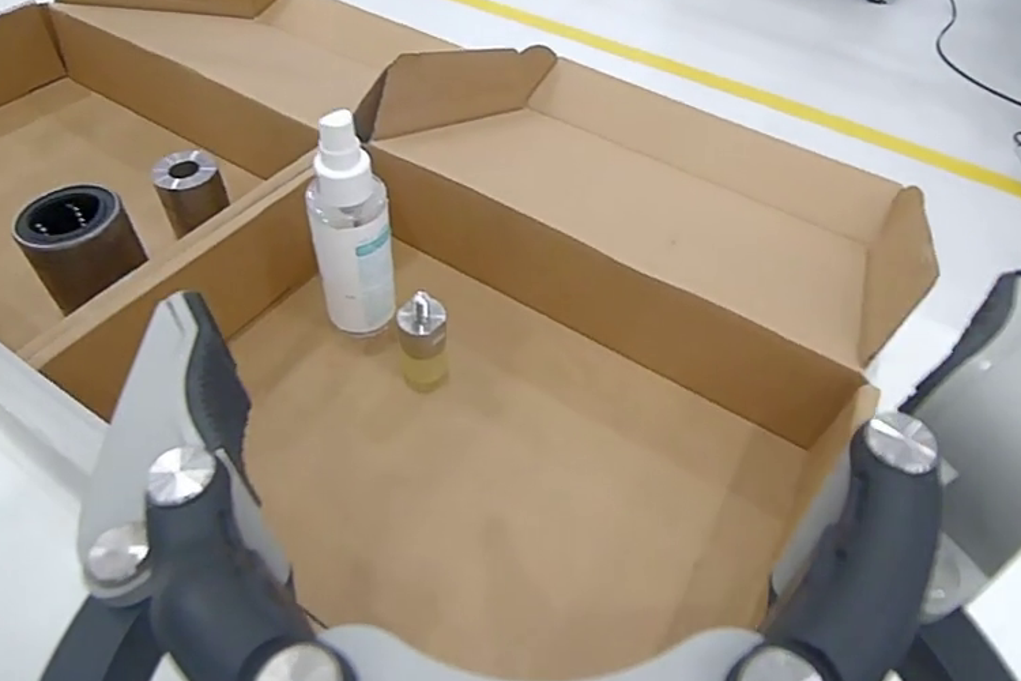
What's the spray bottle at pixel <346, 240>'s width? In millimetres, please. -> 40
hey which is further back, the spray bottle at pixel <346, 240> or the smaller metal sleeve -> smaller metal sleeve
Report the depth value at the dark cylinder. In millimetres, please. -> 319
